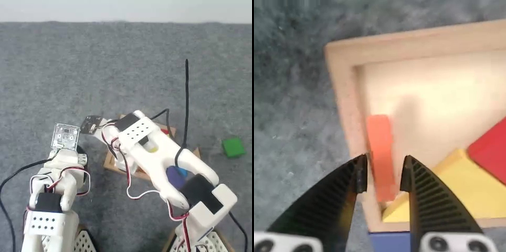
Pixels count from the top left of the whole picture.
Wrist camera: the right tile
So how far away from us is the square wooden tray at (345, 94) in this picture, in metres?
0.114 m.
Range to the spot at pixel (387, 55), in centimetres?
10.6 cm.
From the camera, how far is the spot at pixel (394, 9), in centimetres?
9.9 cm.
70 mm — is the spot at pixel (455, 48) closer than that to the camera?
No.
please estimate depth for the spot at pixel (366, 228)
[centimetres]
17.5 cm.
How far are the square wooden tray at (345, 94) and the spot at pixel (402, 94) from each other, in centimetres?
2.8 cm.
